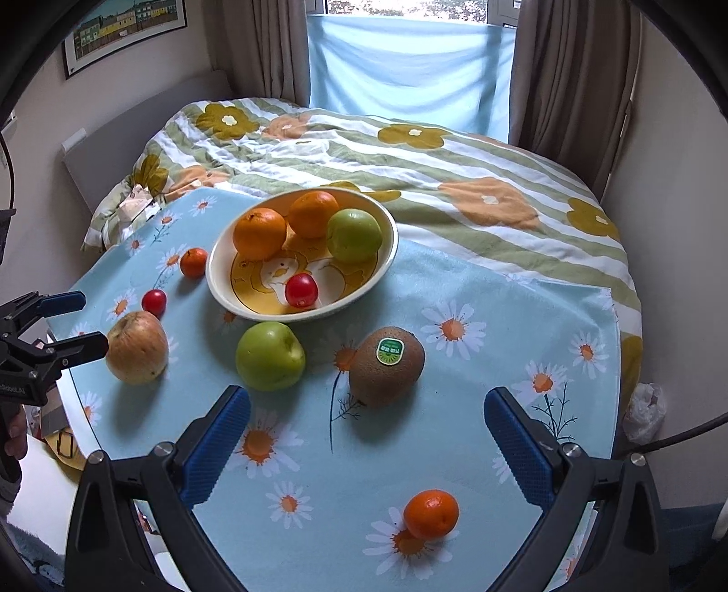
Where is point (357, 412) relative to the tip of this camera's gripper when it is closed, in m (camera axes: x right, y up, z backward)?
(-0.007, -0.042, -0.076)

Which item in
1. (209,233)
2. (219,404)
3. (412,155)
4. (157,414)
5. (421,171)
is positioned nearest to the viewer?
(219,404)

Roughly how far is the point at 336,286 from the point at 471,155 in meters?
0.852

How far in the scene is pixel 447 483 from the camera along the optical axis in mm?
169

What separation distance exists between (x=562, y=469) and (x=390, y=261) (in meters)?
0.211

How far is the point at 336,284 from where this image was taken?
270mm

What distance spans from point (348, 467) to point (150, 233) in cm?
46.7

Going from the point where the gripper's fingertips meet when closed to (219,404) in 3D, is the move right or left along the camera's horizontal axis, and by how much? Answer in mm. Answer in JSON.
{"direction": "left", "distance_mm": 55}

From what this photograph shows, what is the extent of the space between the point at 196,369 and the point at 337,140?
37.58 inches

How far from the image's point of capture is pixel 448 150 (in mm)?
826

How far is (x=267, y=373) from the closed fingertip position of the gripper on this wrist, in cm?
8.7

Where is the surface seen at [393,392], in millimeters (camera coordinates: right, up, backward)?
(20, -56, -188)

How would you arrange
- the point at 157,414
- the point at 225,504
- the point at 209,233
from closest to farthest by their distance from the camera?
the point at 225,504, the point at 157,414, the point at 209,233

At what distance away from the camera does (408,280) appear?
10.98 inches

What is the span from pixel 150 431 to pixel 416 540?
246mm

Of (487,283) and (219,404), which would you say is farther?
(487,283)

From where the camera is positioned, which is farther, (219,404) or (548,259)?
(548,259)

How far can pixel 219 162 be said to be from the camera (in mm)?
893

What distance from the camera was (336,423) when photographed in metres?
0.201

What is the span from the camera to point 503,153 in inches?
32.69

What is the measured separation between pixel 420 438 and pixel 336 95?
171.7 cm

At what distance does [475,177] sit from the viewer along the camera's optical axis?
2.425ft

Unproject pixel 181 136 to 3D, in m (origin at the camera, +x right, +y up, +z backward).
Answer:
(-0.814, 0.772, -0.855)

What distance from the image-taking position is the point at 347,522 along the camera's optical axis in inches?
6.13

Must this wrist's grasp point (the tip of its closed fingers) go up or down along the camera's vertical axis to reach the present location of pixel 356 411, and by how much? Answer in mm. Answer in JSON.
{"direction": "down", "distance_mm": 41}

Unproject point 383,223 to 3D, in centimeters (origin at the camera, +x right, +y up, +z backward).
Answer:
(2.0, 9.2, -28.5)

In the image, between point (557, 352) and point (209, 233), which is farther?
point (209, 233)
